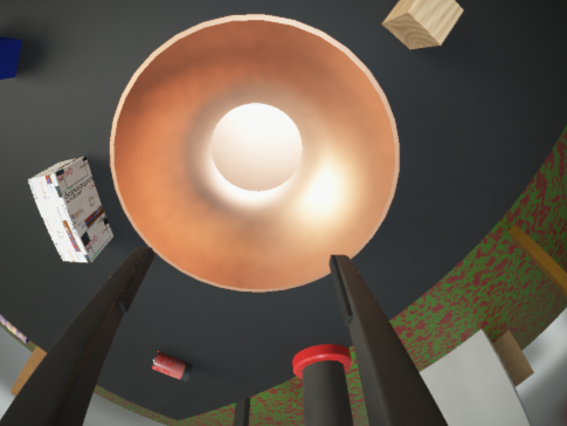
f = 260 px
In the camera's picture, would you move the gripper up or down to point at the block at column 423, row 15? up
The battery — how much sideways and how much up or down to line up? left by 141 mm / down by 322 mm
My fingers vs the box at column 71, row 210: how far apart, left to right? left by 166 mm
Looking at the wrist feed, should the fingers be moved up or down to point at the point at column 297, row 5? up
